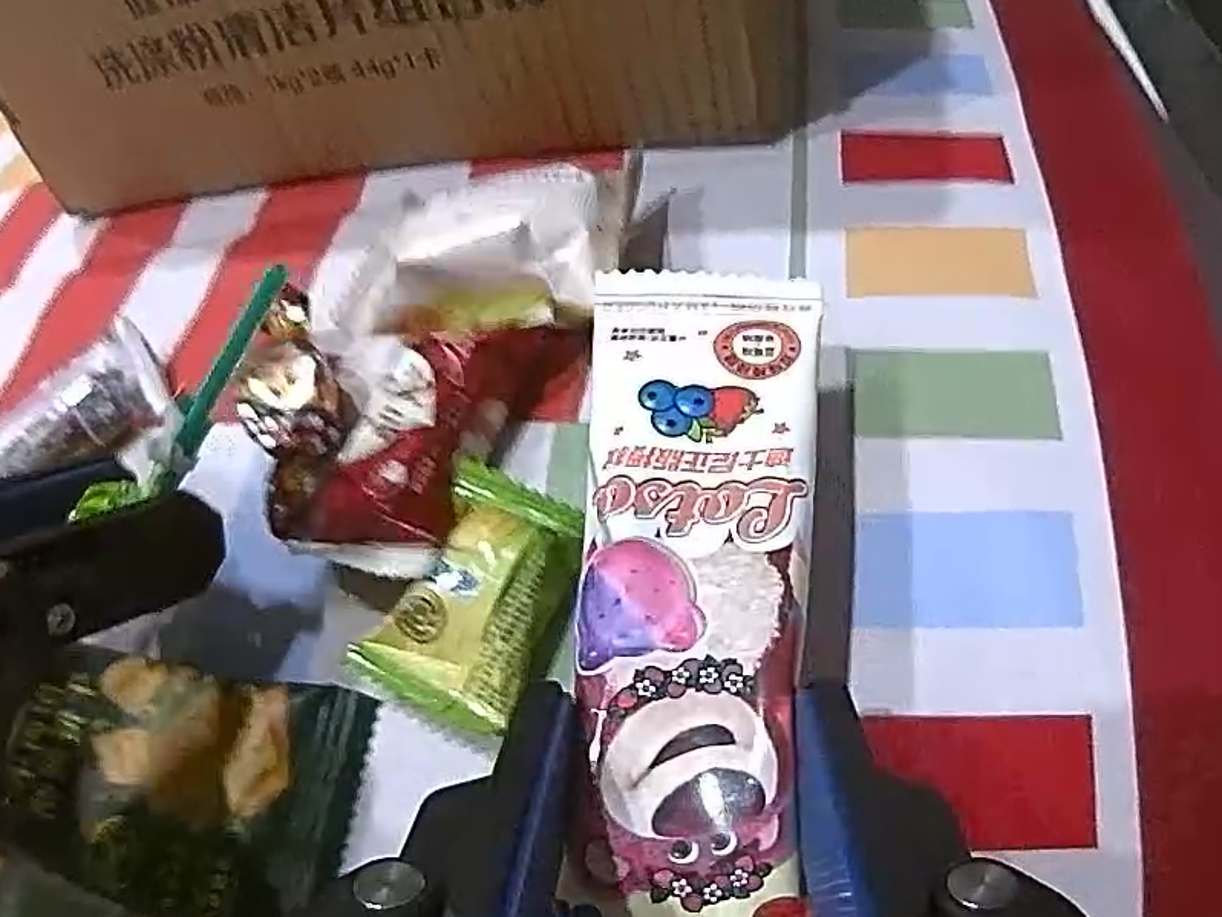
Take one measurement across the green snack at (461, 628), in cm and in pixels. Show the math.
Real size ~ 4.2 cm
Edge pixels: (416, 709), (539, 493)
Size in the image = sqrt((539 - 416)**2 + (709 - 493)**2) = 249 px
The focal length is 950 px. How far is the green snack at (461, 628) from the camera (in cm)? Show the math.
Distance = focal length * real size / size in the image = 950 * 4.2 / 249 = 16.0 cm
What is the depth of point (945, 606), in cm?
15.1
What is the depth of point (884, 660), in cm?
14.8
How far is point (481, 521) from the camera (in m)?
0.16
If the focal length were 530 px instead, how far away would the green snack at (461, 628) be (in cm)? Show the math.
Distance = focal length * real size / size in the image = 530 * 4.2 / 249 = 8.9 cm
